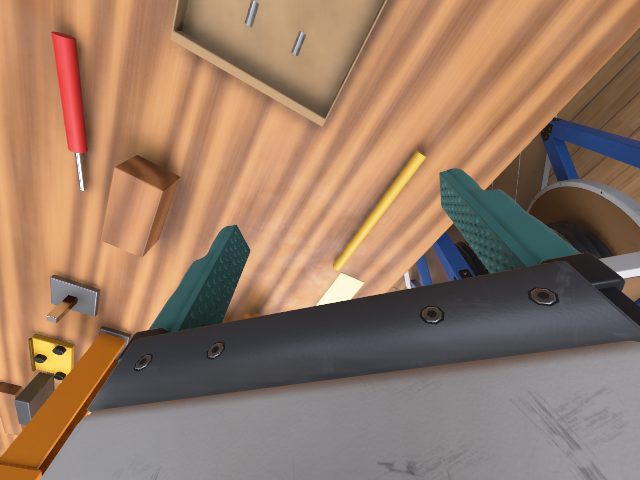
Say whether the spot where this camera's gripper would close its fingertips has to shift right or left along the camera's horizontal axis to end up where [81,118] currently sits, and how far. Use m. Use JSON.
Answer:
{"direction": "left", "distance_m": 0.305}

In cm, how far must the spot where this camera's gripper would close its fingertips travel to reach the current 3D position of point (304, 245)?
30.5

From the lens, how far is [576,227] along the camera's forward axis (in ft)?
2.520

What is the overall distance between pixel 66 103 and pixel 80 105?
0.041 ft

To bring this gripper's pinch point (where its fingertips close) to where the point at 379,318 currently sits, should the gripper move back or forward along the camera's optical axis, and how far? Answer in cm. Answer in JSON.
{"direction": "back", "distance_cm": 9.2}

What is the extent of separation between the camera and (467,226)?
0.369 ft

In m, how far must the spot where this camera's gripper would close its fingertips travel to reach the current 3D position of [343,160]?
0.242

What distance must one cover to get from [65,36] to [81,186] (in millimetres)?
184

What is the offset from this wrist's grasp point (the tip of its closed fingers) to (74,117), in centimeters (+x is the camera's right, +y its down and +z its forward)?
(-30.8, -13.6, 18.3)

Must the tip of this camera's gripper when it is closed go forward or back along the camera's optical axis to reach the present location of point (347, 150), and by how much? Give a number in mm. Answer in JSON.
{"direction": "forward", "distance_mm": 213}

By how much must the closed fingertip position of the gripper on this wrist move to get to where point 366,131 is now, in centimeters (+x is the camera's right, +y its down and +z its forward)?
(5.1, -12.5, 19.9)

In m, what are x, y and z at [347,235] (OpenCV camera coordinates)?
(0.044, -0.007, 0.441)

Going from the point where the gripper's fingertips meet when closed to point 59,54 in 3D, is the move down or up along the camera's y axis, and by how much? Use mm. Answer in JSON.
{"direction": "up", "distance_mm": 187}

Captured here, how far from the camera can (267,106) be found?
1.108ft

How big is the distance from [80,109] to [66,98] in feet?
0.052

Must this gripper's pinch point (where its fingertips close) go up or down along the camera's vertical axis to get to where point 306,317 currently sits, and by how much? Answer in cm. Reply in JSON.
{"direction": "down", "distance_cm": 3.2}

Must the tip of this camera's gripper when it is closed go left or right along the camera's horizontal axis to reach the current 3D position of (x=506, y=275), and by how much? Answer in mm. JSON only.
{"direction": "right", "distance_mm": 32}

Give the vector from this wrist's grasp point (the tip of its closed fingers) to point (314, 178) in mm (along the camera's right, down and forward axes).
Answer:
(-16, -73, 237)

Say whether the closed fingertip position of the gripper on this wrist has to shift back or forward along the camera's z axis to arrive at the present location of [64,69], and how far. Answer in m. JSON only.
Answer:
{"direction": "forward", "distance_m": 0.153}

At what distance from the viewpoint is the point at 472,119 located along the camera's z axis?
1.116ft
